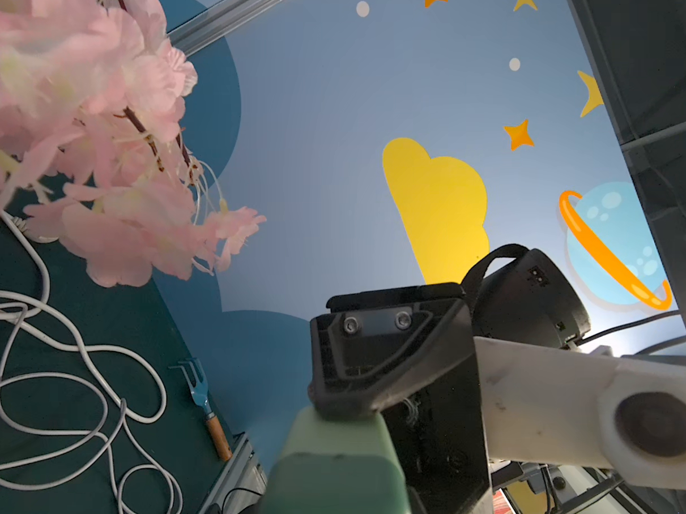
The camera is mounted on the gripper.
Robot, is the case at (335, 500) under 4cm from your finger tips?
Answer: yes
